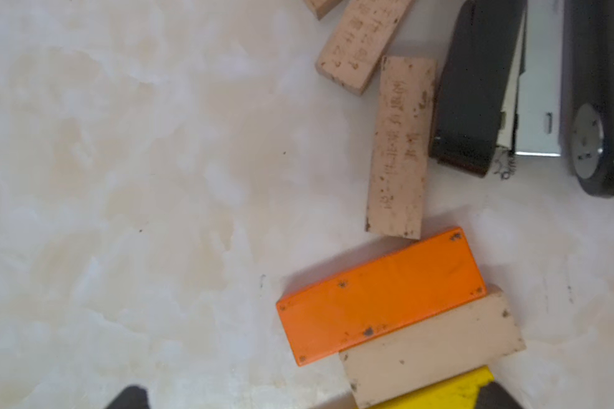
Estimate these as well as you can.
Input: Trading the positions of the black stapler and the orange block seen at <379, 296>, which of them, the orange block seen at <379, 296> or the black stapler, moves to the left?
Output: the black stapler
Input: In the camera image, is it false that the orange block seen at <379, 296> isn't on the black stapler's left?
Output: yes
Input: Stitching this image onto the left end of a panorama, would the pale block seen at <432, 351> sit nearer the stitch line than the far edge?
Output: yes
